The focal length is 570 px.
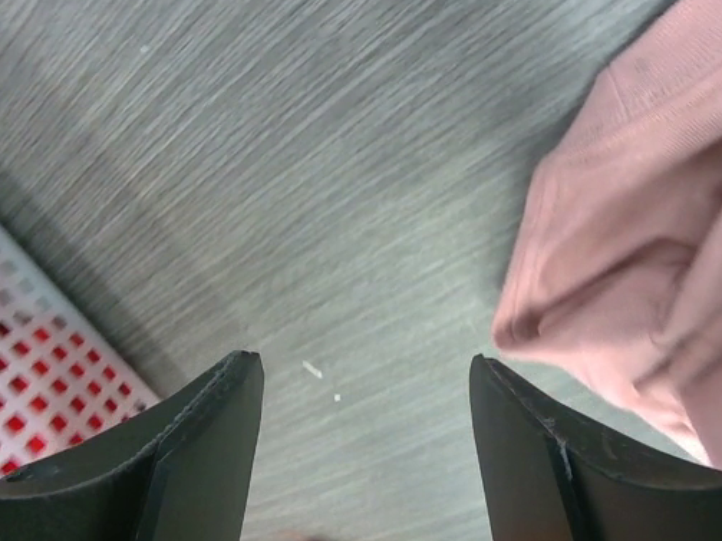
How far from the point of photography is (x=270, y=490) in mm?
301

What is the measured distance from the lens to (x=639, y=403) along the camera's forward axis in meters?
0.19

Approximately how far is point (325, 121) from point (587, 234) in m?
0.10

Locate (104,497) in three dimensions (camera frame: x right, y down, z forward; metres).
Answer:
(-0.029, 0.025, 0.062)

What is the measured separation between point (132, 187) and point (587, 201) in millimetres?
180

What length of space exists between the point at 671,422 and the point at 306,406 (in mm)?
156

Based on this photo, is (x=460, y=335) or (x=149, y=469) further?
(x=460, y=335)

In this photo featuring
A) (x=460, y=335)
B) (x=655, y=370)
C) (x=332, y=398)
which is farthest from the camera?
(x=332, y=398)

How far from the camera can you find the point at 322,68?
199 millimetres

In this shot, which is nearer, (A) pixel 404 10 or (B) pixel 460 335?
(A) pixel 404 10

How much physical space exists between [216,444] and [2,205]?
0.725 ft

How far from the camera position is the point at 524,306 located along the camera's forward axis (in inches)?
7.70

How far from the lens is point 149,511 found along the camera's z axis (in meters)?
0.07

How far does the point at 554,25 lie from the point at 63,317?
23.4 centimetres

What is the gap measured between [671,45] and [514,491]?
0.14 m

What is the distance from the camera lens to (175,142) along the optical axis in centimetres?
22.7

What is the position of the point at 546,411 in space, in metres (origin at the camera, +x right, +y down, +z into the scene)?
(0.033, 0.025, 0.098)

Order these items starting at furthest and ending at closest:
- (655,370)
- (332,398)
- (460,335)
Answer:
(332,398) > (460,335) > (655,370)

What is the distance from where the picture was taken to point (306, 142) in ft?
0.69

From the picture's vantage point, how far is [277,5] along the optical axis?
7.63 inches

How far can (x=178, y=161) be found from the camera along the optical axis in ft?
0.76

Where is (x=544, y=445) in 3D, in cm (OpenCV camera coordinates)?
(2.8, 2.7, 8.5)

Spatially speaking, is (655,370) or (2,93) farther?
(2,93)
